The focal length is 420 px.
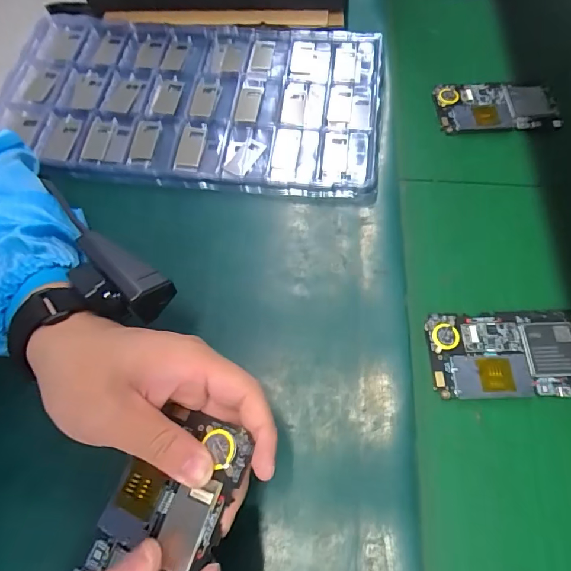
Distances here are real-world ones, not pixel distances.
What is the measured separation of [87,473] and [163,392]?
5.58 inches

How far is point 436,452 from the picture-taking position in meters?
0.30

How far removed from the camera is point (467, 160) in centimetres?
40.0

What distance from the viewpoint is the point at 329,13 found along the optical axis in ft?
1.51

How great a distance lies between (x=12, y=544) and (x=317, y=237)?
1.030 ft

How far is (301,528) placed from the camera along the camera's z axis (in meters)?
0.29

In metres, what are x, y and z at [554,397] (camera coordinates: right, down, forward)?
(0.202, 0.084, 0.310)

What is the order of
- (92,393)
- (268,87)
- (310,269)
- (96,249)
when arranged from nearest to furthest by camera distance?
(92,393)
(96,249)
(310,269)
(268,87)

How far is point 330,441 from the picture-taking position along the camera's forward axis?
1.006 feet

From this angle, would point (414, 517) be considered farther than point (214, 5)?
No

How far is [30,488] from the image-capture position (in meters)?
0.31

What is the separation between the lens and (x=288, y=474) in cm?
30.2

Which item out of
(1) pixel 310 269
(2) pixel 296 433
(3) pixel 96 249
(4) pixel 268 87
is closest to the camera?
(3) pixel 96 249

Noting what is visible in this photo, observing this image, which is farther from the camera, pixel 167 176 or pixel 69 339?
pixel 167 176

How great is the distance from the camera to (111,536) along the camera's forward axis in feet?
0.77

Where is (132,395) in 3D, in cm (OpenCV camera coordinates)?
(-8.2, 5.9, 23.2)

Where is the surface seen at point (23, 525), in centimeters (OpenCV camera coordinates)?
(-18.1, 16.6, 30.7)

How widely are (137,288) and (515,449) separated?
0.937 feet

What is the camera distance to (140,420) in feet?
0.74

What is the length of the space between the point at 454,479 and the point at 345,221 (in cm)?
21.8

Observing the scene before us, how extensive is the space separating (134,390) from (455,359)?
231 millimetres

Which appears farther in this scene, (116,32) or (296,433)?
(116,32)

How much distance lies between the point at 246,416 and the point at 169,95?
346 millimetres
